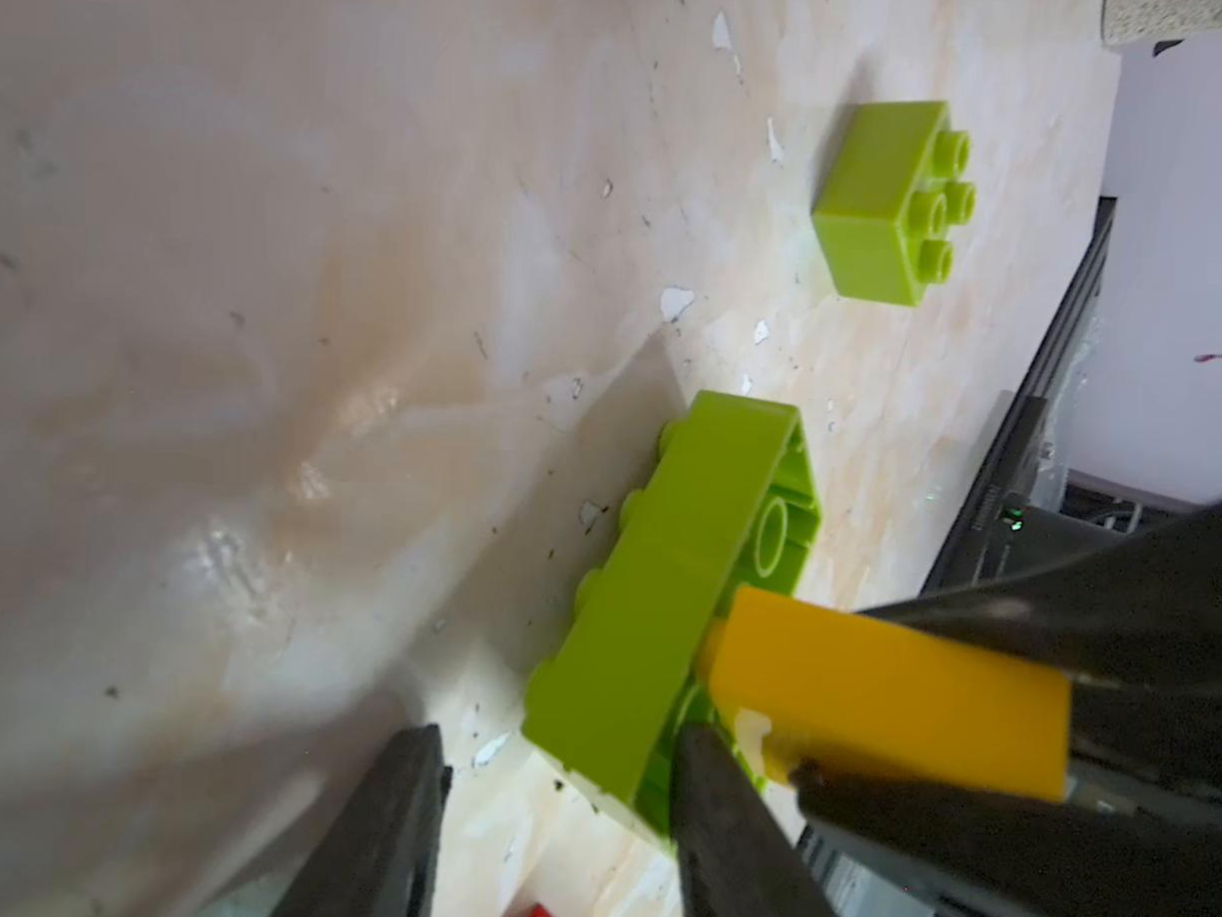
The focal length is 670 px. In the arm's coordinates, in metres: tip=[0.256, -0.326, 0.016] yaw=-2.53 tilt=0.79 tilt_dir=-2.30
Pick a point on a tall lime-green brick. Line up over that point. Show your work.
Tall lime-green brick: pixel (897, 194)
Where the gripper would land: (528, 751)
Gap right in the image ~ 0.103 m
Gap up in the image ~ 0.069 m
Image right, in the arm's axes = (cos(yaw), sin(yaw)) = (cos(-2.53), sin(-2.53)) = (-0.819, -0.574)
Image up, in the arm's axes = (-sin(yaw), cos(yaw)) = (0.574, -0.819)
Move = gap right * image right + gap up * image up = 0.103 * (-0.819, -0.574) + 0.069 * (0.574, -0.819) = (-0.045, -0.116) m
Target = tip + move = (0.256, -0.326) + (-0.045, -0.116) = (0.211, -0.442) m
Length of the move = sqrt((-0.045)**2 + (-0.116)**2) = 0.124 m
Lined up before the move (within 0.02 m)? 0.124 >= 0.02, so no
